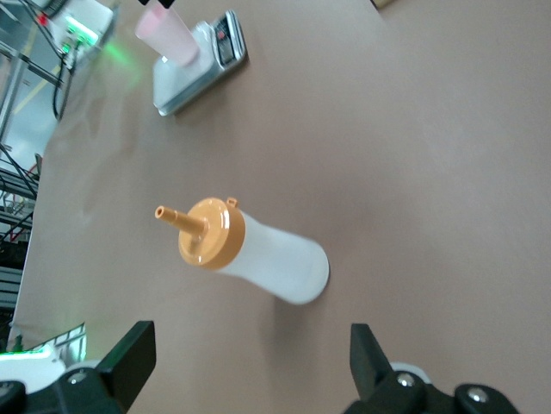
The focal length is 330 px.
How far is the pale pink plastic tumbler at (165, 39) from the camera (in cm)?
53.6
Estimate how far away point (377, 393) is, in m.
0.098
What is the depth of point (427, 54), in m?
0.385
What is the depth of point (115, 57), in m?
0.914
